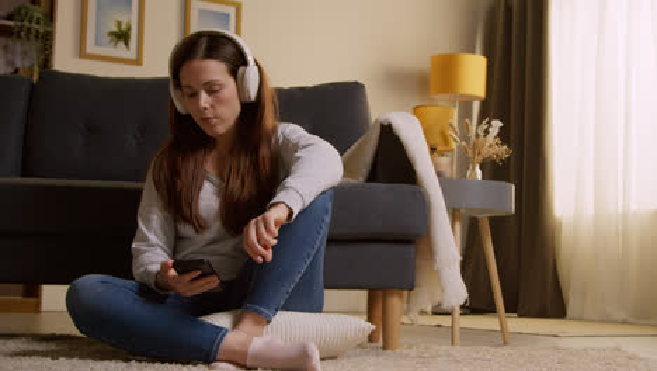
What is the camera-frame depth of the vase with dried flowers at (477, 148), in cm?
255.5
